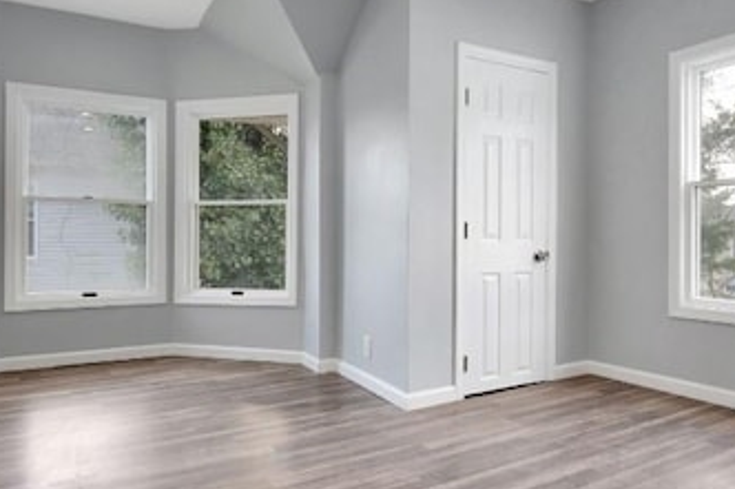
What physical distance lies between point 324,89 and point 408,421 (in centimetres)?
254

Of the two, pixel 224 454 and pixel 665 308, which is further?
pixel 665 308

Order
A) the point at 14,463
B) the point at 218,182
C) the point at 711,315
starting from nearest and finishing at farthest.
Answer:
the point at 14,463 < the point at 711,315 < the point at 218,182

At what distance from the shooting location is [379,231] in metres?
3.70

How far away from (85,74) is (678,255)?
15.3 feet

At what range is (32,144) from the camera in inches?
180

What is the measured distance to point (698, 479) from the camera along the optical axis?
2.30 m

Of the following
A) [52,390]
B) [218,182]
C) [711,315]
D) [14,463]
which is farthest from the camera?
[218,182]

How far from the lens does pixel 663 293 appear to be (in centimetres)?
358

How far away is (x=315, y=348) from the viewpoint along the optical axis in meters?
4.39

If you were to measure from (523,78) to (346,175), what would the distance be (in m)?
1.44

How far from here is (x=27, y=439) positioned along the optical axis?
9.95 feet

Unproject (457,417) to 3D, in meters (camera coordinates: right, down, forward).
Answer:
(0.53, 0.99, 3.20)

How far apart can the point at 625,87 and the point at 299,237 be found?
9.01 ft

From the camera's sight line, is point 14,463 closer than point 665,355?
Yes

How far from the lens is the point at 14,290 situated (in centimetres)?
449

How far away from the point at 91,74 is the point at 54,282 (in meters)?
1.69

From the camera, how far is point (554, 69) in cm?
387

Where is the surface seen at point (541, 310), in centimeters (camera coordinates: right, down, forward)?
(125, 46, 387)

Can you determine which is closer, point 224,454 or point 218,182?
point 224,454

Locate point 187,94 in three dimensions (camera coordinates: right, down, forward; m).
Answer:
(-1.49, -1.28, 4.84)

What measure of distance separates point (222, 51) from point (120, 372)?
2675mm

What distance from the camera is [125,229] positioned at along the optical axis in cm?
484
